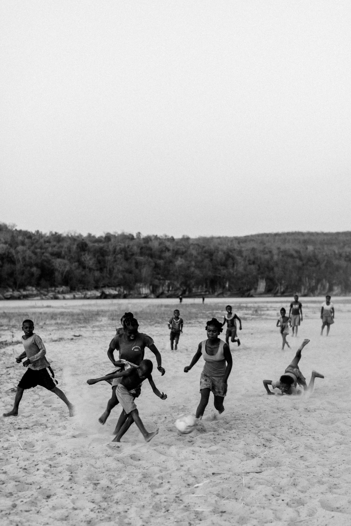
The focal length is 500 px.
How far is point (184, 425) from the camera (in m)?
7.02
